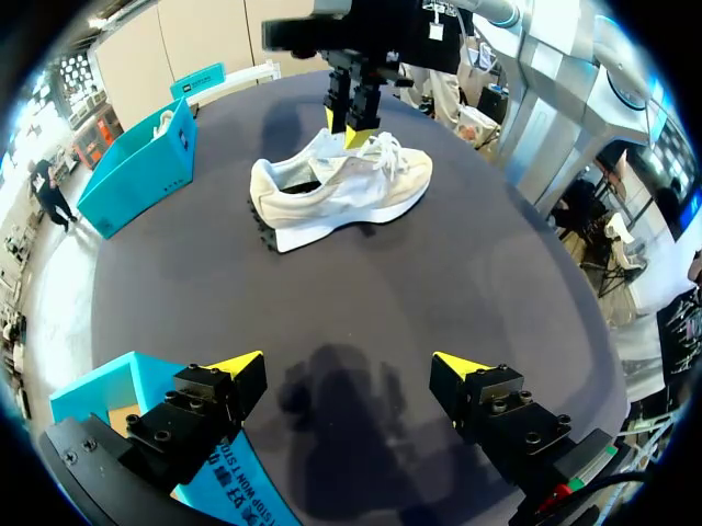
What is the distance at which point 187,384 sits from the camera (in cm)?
6.1

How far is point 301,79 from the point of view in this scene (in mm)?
726

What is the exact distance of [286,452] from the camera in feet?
0.630

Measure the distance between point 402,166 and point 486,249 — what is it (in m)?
0.184

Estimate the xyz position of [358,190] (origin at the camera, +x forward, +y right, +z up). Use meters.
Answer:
(0.274, 0.011, 0.096)

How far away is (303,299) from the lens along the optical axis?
281mm

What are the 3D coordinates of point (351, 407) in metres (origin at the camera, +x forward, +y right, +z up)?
(0.222, 0.003, -0.152)

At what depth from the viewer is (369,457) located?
0.629 ft

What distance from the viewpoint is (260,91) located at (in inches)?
26.45

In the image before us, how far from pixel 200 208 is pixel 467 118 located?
2413 millimetres

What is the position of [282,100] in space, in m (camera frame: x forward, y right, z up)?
(0.596, -0.220, 0.555)

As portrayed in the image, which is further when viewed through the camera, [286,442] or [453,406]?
[286,442]

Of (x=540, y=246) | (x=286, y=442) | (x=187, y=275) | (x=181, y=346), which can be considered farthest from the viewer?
(x=540, y=246)

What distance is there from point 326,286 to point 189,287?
209mm

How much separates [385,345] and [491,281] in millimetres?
186

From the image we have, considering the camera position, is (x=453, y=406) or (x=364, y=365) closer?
(x=453, y=406)

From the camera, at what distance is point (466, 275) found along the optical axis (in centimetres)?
29.8

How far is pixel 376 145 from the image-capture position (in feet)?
0.965

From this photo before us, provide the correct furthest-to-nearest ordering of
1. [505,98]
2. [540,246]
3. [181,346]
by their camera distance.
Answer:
[505,98], [540,246], [181,346]

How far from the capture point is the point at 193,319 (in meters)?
0.263

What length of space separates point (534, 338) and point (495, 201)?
26.6 centimetres

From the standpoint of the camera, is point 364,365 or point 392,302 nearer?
point 364,365

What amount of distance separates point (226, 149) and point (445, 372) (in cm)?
60.1
